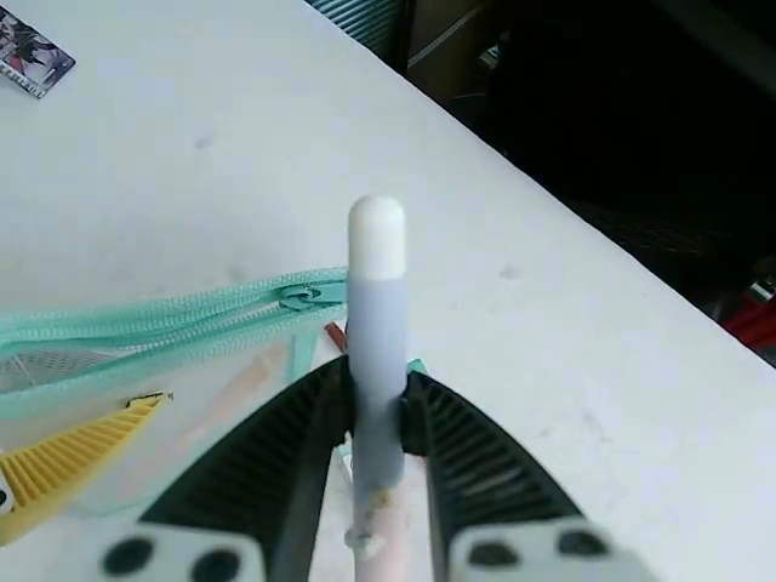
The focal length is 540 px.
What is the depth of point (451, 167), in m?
0.49
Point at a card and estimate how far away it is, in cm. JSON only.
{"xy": [27, 62], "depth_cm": 42.0}
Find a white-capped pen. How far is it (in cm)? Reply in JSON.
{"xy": [377, 304], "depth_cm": 12.7}
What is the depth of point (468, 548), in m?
0.08
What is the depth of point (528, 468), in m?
0.10
